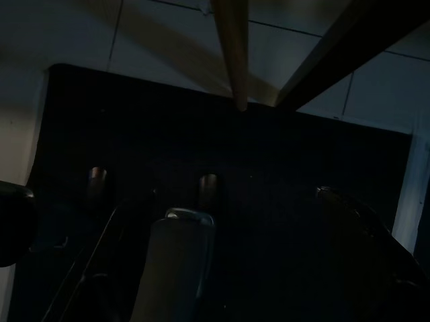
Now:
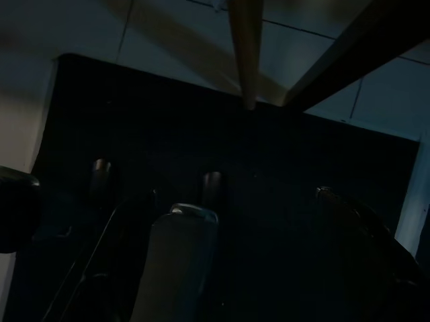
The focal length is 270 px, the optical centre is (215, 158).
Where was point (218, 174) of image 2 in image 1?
[213, 176]
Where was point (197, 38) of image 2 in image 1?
[186, 42]
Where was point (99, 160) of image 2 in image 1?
[94, 168]
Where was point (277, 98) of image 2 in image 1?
[270, 99]
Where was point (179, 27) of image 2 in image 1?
[168, 33]
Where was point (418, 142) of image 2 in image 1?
[411, 135]
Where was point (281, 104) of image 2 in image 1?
[273, 104]
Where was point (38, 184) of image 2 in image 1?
[32, 195]
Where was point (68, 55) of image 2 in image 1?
[59, 65]
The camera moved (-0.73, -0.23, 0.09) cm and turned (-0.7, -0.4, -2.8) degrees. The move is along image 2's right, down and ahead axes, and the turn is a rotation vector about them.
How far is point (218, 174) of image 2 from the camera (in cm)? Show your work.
Same point in image 1: (213, 176)
Lens distortion: small
Corrected for the turn = (213, 176) rotated by (0.7, 0.4, 2.8) degrees = (214, 173)
Disparity in x = 214 - 218 = -4 px, too small to triangulate
Depth by eye ≈ 63.9 cm
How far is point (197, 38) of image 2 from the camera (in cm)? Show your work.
Same point in image 1: (186, 42)
Lens distortion: small
Corrected for the turn = (186, 42) rotated by (0.7, 0.4, 2.8) degrees = (194, 37)
Disparity in x = 194 - 197 = -3 px, too small to triangulate
Depth by eye ≈ 64.2 cm
